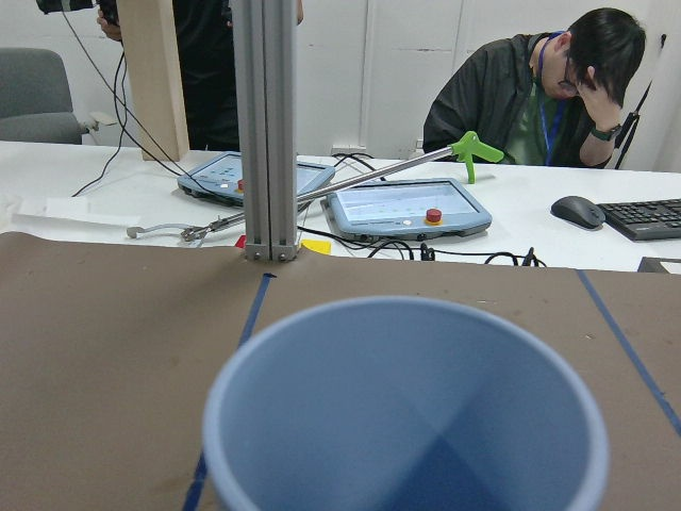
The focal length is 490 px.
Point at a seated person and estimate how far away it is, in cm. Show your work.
Location: (552, 96)
Opposite edges: (448, 81), (626, 89)
Size in pixels = sqrt((626 - 448)**2 + (89 - 81)**2) = 178 px
Real size ~ 46.6 cm
Distance from the camera = focal length * real size / size in pixels = 490 * 46.6 / 178 = 128.3 cm
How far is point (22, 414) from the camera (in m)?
0.408
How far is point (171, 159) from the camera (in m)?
1.220
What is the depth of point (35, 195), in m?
1.022
